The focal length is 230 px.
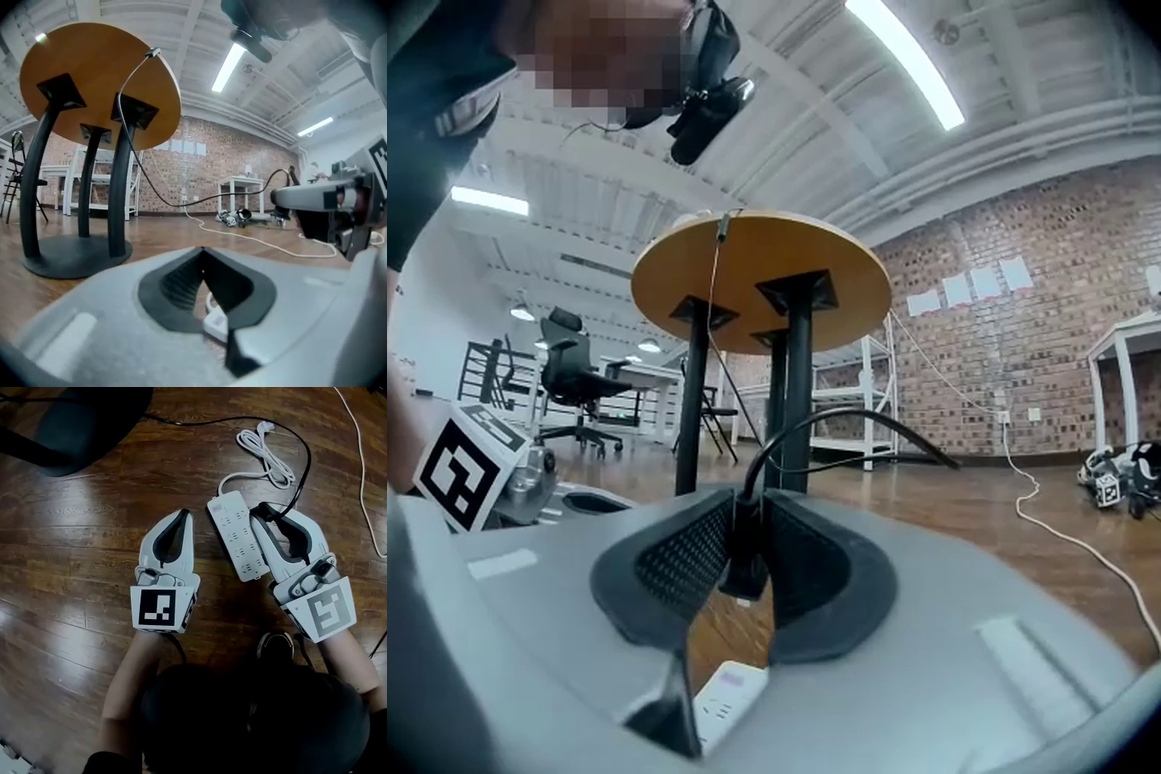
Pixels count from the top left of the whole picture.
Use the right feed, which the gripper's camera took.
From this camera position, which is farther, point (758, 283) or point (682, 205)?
point (682, 205)

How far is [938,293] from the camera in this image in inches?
61.40

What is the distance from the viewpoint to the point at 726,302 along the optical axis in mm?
710

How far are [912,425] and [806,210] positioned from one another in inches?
96.48

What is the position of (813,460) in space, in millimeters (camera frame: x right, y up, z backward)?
(326, -590, -1770)

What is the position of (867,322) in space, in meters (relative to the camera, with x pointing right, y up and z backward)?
(0.353, 0.237, -0.795)

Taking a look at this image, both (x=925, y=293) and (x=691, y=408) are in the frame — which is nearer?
(x=691, y=408)

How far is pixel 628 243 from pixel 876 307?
338.3 centimetres

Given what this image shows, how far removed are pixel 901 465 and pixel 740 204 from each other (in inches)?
113.78

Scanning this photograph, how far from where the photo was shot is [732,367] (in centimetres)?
370.3

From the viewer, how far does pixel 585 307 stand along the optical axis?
143.16 inches

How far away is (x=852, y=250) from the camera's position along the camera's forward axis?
45.9 cm

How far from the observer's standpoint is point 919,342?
5.466 ft

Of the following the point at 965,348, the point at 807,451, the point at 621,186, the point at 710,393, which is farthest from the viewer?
the point at 710,393

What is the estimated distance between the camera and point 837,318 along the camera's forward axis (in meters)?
0.79

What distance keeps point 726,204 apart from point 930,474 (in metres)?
2.84

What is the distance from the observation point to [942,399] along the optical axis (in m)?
1.50

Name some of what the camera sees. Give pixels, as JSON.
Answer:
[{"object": "strip", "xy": [723, 699]}]
